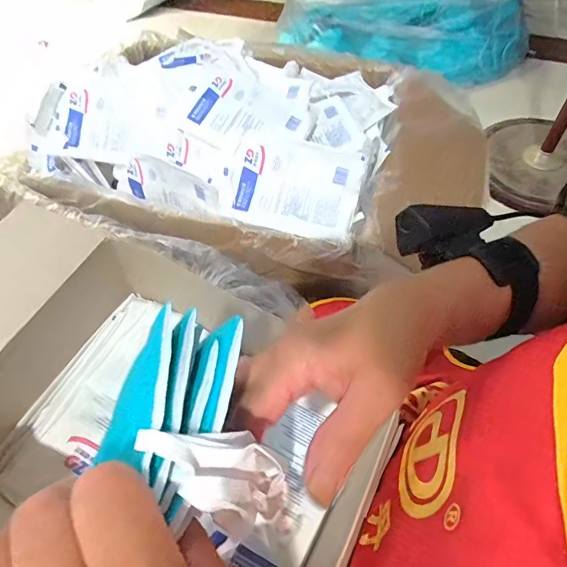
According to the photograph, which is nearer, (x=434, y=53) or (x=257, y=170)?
(x=257, y=170)

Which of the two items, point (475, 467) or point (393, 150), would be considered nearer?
point (475, 467)

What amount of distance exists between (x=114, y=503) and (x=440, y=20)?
7.190ft

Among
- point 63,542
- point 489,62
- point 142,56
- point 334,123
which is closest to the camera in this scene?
point 63,542

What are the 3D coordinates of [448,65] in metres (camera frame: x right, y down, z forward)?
(0.690, -0.910, 1.829)

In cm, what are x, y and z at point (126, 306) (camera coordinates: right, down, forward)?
(-15.4, 2.2, 42.8)

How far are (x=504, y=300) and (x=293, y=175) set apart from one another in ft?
1.310

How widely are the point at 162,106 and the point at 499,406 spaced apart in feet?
2.169

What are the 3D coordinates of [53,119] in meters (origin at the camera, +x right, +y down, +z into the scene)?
(-0.353, -0.252, 0.672)

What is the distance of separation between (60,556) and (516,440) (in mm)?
181

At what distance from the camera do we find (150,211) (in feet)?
2.031

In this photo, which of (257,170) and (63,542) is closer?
(63,542)

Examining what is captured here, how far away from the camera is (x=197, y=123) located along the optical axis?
0.638 metres

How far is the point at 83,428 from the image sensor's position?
1.238 feet

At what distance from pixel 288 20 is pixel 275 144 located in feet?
5.132

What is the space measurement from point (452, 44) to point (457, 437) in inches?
78.82

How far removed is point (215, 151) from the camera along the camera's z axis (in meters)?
0.631

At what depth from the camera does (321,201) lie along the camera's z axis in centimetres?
60.2

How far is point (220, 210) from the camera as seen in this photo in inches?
23.97

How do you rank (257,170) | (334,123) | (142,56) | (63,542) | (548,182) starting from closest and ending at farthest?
(63,542) → (257,170) → (334,123) → (142,56) → (548,182)

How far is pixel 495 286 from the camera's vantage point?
10.27 inches

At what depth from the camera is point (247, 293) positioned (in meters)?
0.538

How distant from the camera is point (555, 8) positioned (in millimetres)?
2092
